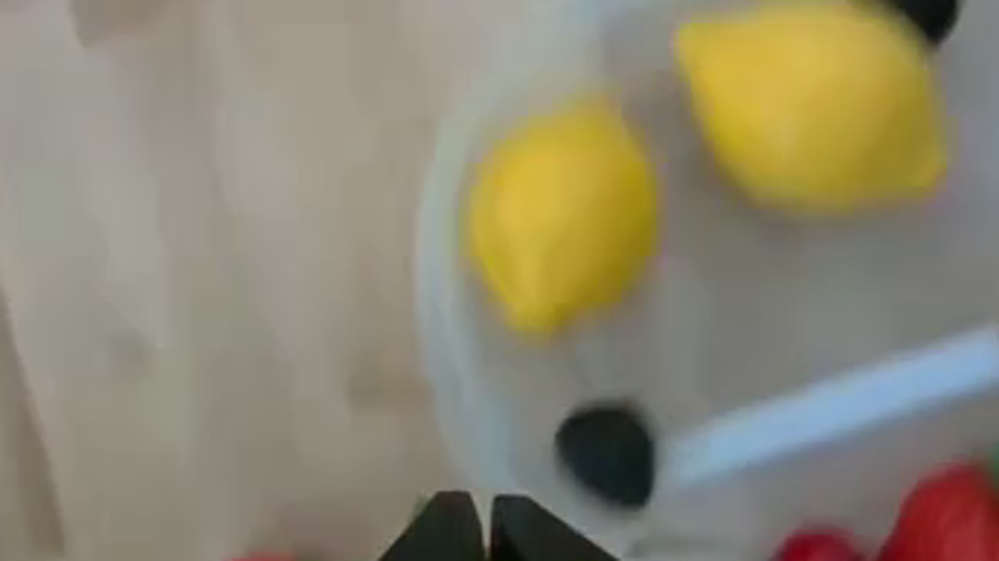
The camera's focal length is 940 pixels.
How far back from the lens is the dark round berry at [605, 437]? Roughly is fine. It's about 9 inches away.
Ignore everything else; how wide is the dark round berry at [605, 437]? Roughly is fine. Somewhere near 1 inch.
